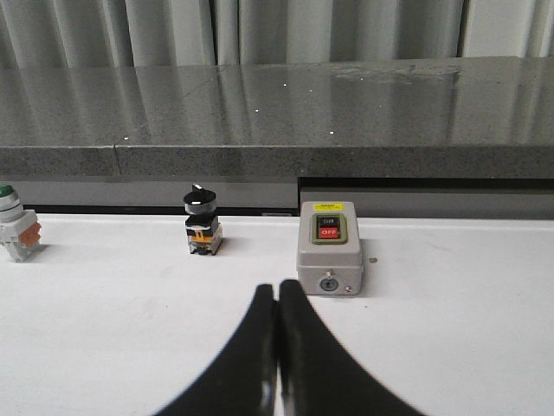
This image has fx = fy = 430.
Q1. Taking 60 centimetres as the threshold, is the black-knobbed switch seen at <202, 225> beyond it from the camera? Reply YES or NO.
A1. NO

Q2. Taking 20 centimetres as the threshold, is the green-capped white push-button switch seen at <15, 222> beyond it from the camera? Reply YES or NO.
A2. YES

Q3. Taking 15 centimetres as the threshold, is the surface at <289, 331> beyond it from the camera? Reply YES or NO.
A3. NO

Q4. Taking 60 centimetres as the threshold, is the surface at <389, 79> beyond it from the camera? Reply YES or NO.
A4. YES

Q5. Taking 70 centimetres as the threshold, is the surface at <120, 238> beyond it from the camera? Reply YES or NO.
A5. NO

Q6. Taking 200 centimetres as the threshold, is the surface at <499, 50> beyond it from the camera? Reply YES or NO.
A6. NO

